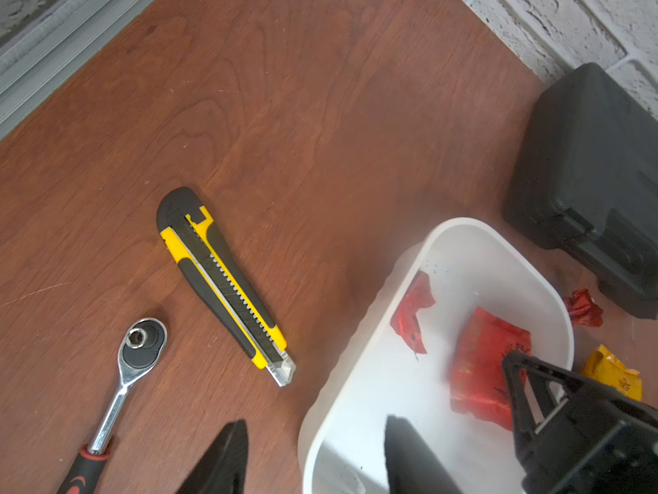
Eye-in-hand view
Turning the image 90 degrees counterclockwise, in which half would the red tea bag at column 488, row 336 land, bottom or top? top
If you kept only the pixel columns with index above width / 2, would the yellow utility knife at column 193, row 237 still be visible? no
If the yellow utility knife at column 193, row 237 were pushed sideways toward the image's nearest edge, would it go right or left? left
